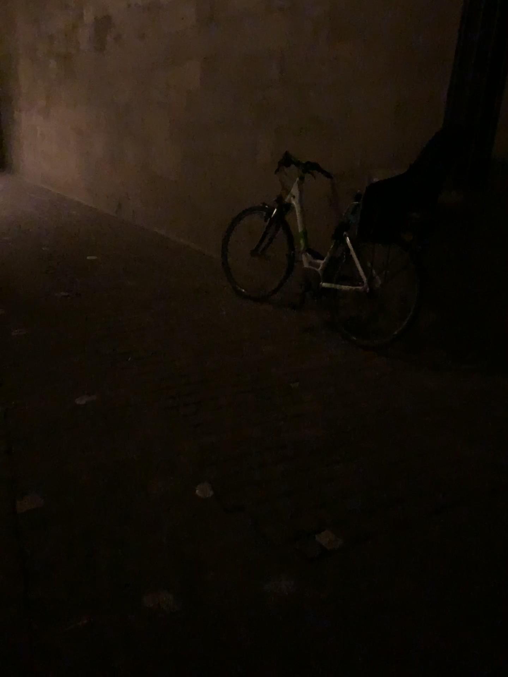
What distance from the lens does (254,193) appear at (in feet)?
16.1

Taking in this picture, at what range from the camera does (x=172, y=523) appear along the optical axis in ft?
6.44

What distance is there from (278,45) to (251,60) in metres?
0.36

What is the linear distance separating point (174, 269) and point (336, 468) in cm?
307

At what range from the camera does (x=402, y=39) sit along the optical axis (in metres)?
3.49

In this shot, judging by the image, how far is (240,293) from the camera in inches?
171

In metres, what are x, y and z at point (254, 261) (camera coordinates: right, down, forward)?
(0.01, -0.55, 4.43)

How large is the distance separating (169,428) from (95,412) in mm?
391

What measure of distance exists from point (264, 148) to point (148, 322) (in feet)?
6.34

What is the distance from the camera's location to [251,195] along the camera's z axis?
495 centimetres

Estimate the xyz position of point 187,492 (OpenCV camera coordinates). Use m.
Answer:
(-0.25, 0.61, 2.13)

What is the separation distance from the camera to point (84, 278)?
4684 mm

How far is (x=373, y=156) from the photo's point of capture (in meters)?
3.82

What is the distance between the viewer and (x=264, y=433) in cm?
253

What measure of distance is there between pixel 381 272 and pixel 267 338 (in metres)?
0.89

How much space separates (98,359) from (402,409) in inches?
67.1

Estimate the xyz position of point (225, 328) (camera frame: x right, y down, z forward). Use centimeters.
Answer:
(-19, -2, 372)

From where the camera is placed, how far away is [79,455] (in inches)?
92.2
